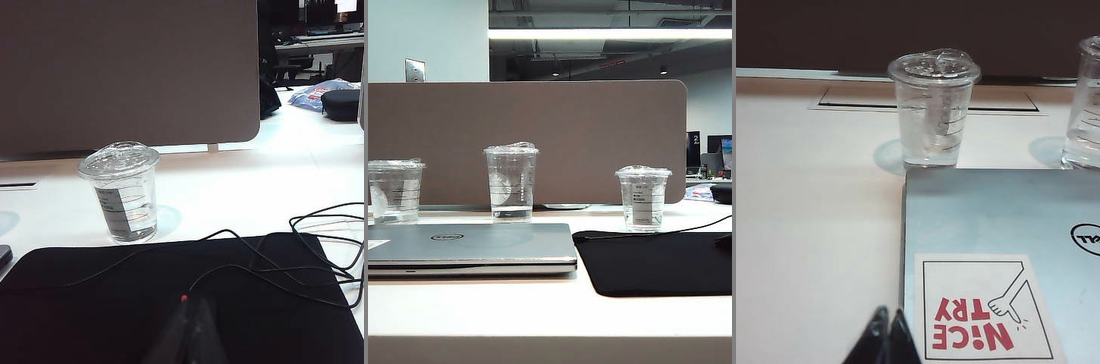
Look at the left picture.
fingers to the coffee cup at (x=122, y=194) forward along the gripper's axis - 11 inches
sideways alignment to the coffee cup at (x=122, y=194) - 5 inches left
